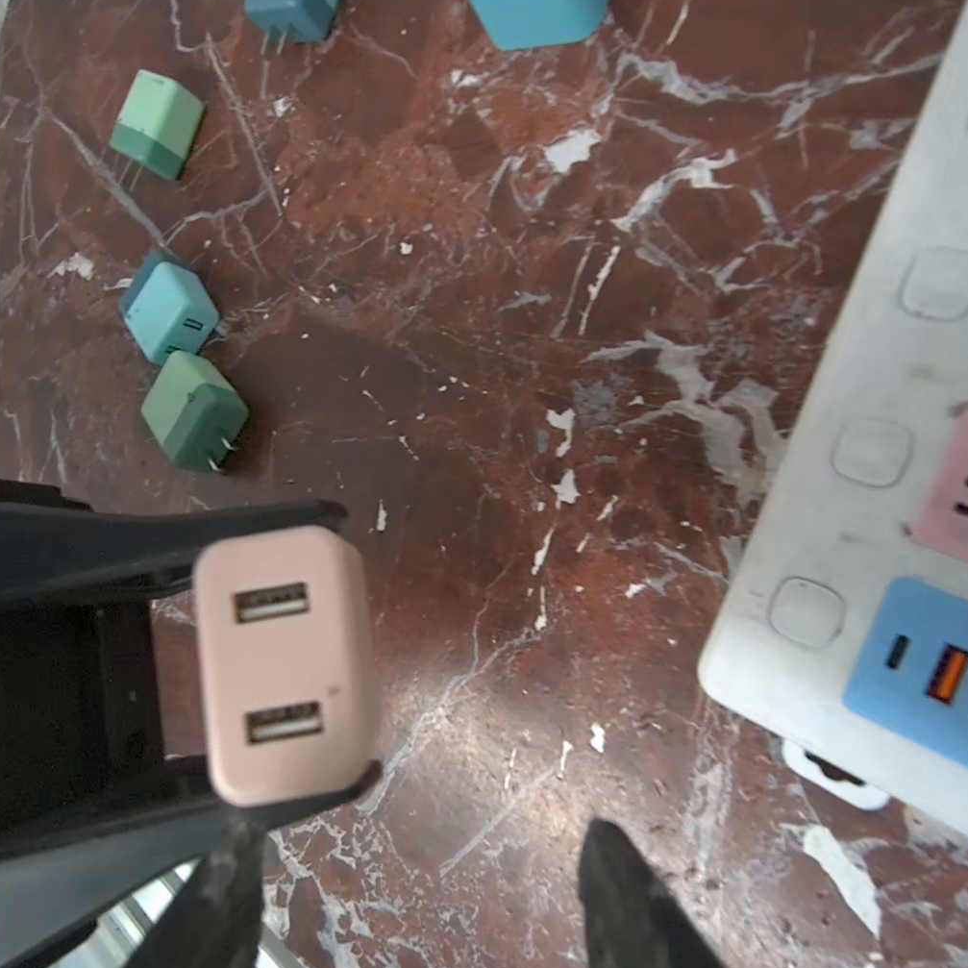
Please work out how wide the pink plastic cube plug is. 1.1in
So how far is the pink plastic cube plug seen at (285, 667) from the white power strip seen at (812, 537)? 5.7in
Looking at this photo, what's the depth of the pink plastic cube plug? 4.2in
Give the depth of the white power strip relative to the camera. 6.8in
